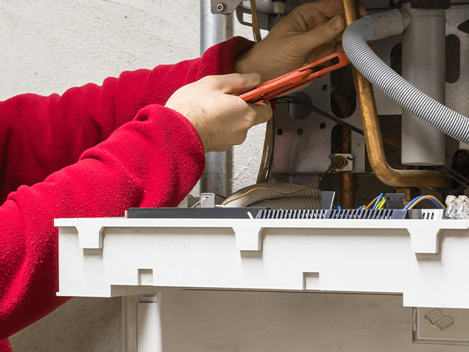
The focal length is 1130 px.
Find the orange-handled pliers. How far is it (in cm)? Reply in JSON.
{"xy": [295, 78], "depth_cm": 109.0}
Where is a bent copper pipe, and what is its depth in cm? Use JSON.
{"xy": [375, 128], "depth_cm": 110.5}
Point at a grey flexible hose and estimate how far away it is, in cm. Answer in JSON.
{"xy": [458, 120], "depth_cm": 97.1}
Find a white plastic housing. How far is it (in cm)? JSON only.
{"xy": [303, 259], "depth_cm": 84.3}
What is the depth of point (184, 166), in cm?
100.9
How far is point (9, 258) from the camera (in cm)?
91.4
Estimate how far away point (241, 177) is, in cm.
142.8
